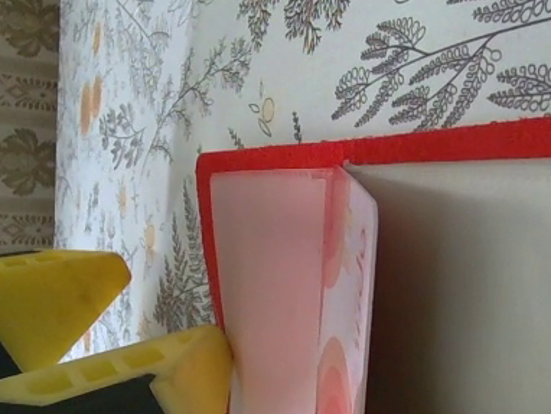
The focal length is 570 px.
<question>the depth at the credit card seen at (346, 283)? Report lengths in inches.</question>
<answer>4.1 in.</answer>
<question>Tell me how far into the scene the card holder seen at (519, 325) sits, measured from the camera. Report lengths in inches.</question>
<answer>2.9 in.</answer>
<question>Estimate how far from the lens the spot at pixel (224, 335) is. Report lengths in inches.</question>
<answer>6.9 in.</answer>
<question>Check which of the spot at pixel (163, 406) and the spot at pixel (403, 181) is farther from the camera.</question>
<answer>The spot at pixel (163, 406).</answer>
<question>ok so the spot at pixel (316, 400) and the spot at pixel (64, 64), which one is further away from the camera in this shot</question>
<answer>The spot at pixel (64, 64).</answer>
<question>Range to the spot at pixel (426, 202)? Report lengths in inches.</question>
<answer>3.6 in.</answer>
